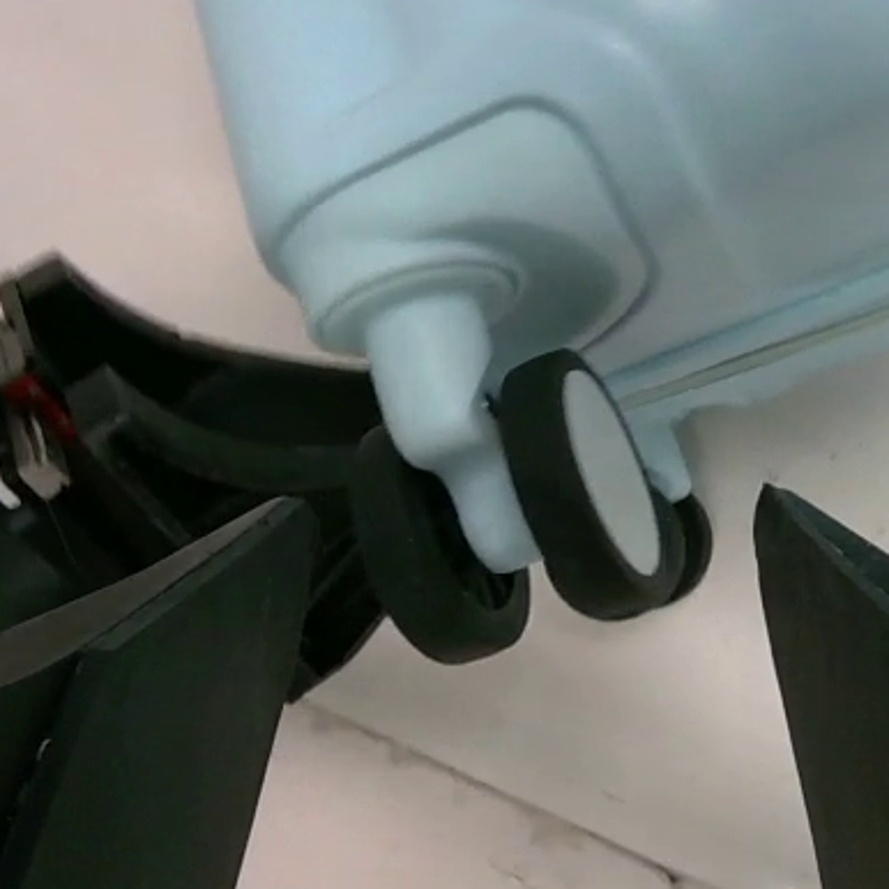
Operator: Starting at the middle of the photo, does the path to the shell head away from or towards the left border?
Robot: away from
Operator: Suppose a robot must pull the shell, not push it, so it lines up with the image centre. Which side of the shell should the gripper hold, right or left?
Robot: left
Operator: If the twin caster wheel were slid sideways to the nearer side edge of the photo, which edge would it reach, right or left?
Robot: right
